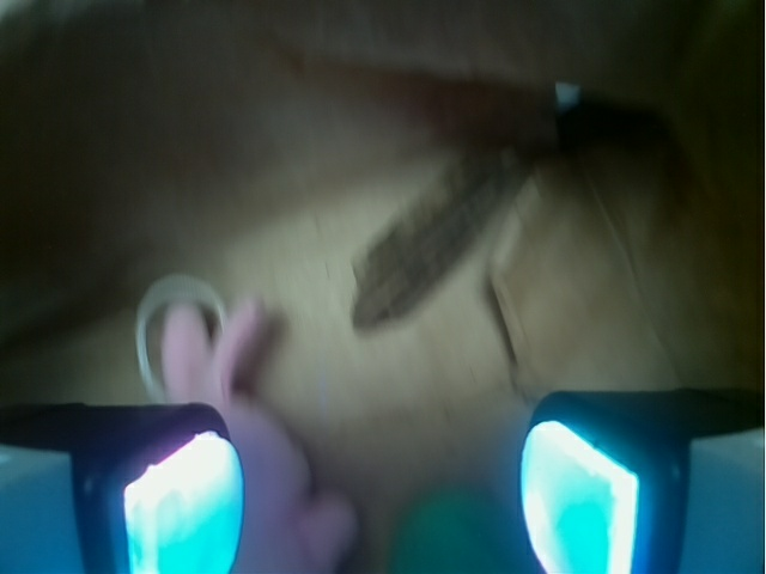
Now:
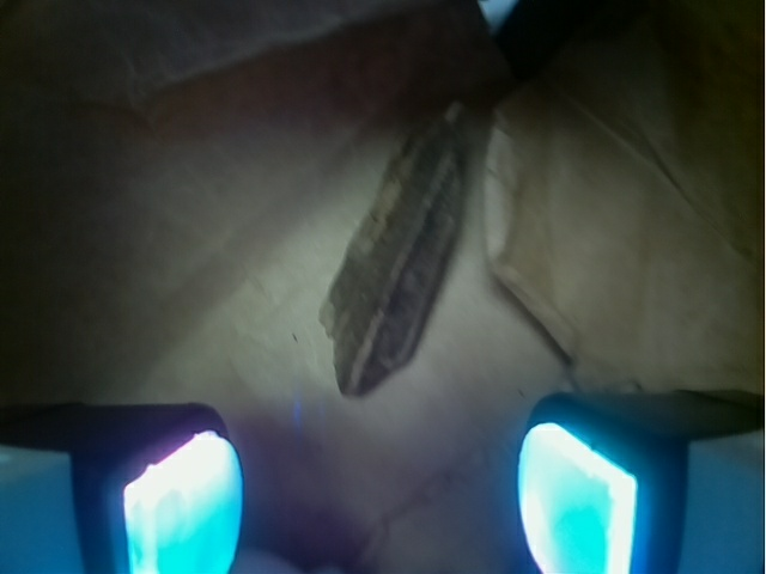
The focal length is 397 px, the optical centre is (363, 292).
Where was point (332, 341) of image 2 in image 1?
[355, 279]
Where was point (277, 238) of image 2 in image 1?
[342, 189]
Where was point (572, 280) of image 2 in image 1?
[538, 307]
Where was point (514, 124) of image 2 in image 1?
[545, 183]
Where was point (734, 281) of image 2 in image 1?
[646, 354]
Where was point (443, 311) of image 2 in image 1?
[441, 293]
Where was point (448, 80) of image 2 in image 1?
[513, 130]
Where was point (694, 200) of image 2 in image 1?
[642, 288]
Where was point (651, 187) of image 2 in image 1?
[617, 267]
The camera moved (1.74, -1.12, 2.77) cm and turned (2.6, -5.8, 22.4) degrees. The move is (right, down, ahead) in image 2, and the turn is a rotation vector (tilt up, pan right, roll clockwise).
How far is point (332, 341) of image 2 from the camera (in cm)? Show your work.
Match in image 1: (355, 279)
Lens distortion: small
With the camera's turn undone = (355, 279) rotated by (-2.6, 5.8, -22.4) degrees = (393, 293)
Shift in x = 393 − 332 = 61 px
Pixels from centre = 393 − 363 = 30 px
Depth = (focal length × move right − pixels from centre × move ahead) ÷ shift = (397 × 1.74 − 30 × 2.77) ÷ 61 = (690.78 − 83.1) ÷ 61 = 607.68 ÷ 61 = 10.0 cm
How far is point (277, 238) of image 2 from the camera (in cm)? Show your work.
Match in image 1: (342, 189)
Lens distortion: small
With the camera's turn undone = (342, 189) rotated by (-2.6, 5.8, -22.4) degrees = (348, 216)
Shift in x = 348 − 277 = 71 px
Pixels from centre = 348 − 363 = -15 px
Depth = (focal length × move right − pixels from centre × move ahead) ÷ shift = (397 × 1.74 − (-15) × 2.77) ÷ 71 = (690.78 − (-41.55)) ÷ 71 = 732.33 ÷ 71 = 10.3 cm
